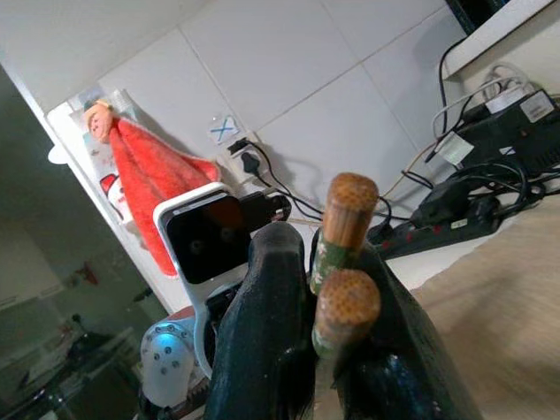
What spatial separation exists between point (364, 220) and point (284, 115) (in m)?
0.707

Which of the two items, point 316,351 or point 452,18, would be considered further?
point 452,18

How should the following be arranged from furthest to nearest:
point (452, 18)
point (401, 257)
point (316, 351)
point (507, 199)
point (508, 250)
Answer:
point (452, 18)
point (401, 257)
point (507, 199)
point (508, 250)
point (316, 351)

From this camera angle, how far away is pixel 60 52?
73.3cm

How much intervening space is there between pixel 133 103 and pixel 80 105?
11.7cm

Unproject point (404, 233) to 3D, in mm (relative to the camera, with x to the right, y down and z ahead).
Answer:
(208, 40, 588)

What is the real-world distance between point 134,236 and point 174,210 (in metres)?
0.570

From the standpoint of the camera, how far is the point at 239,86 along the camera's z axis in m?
0.736

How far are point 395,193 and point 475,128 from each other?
0.674 feet

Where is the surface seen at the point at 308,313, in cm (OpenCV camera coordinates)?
(0.5, 1.9, 6.4)

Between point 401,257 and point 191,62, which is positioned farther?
point 191,62

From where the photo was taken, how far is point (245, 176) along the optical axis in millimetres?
748

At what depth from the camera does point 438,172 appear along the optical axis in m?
0.705

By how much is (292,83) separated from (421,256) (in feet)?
1.417

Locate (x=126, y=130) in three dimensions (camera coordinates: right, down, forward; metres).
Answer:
(-0.300, -0.157, 0.693)

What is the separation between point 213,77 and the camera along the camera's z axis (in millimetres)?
735

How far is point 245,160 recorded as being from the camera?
0.723m

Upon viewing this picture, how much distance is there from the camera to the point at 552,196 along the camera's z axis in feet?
1.438

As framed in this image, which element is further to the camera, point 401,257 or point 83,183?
point 83,183

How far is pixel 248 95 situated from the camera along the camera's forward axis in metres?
0.737

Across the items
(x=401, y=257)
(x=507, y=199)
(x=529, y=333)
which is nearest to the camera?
(x=529, y=333)

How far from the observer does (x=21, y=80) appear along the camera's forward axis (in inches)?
29.27

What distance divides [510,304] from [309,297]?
1.045 feet
